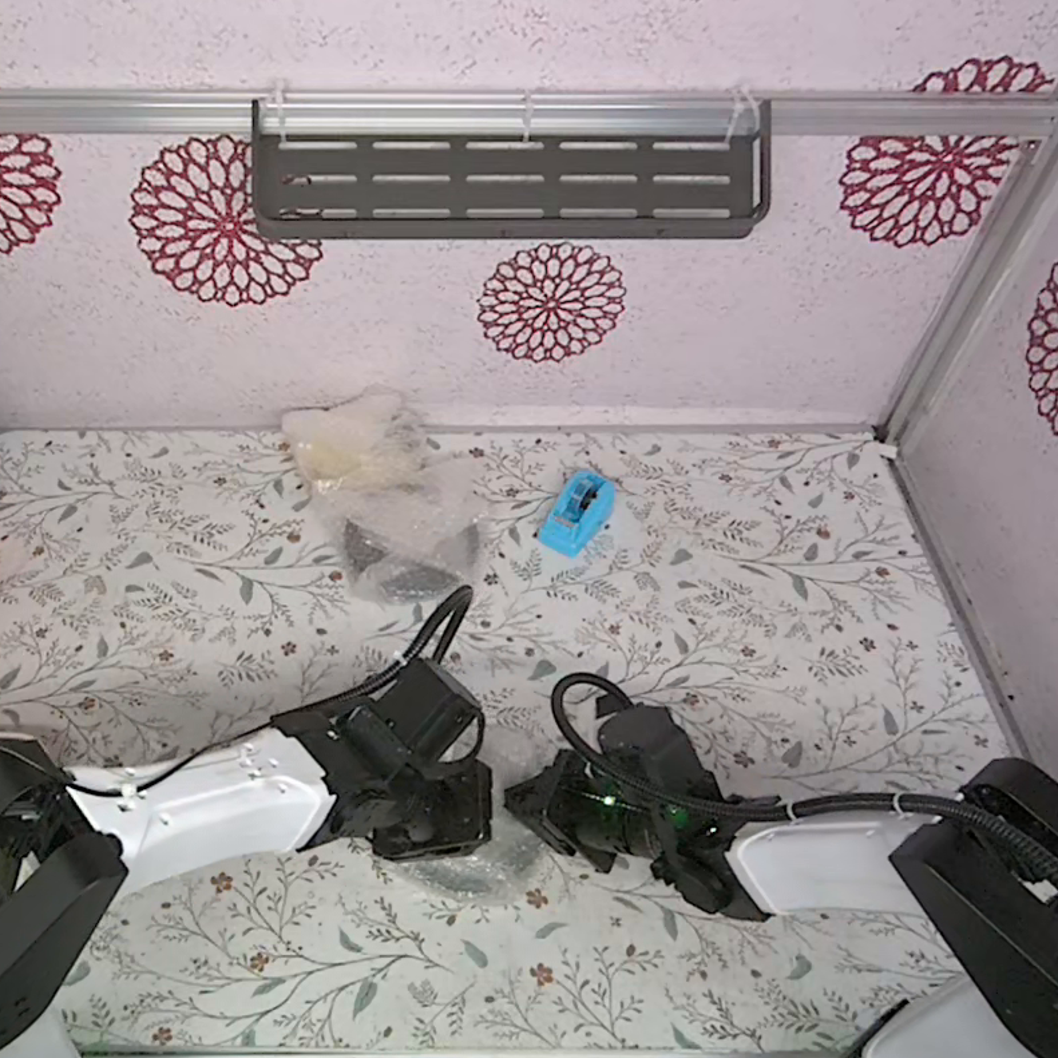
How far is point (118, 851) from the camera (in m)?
0.479
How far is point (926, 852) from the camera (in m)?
0.496
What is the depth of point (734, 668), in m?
1.026
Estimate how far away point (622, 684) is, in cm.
102.1
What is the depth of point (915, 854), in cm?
50.0
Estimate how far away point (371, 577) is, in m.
1.047
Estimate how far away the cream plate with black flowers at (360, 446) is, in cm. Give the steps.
True span ≈ 15.5 cm
Endpoints: (298, 461), (422, 430)
Span in pixels = sqrt((422 - 298)^2 + (461 - 430)^2) = 128 px
Focal length ≈ 1000 px
Distance from the camera = focal length * true span / span in pixels = 1000 * 15.5 / 128 = 121.1 cm
